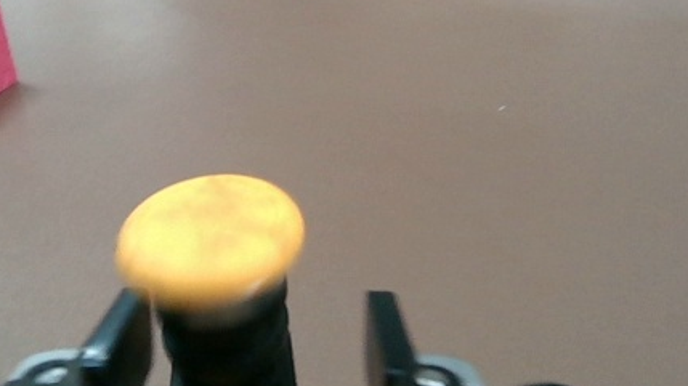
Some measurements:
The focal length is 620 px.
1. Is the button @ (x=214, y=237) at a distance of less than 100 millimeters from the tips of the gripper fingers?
Yes.
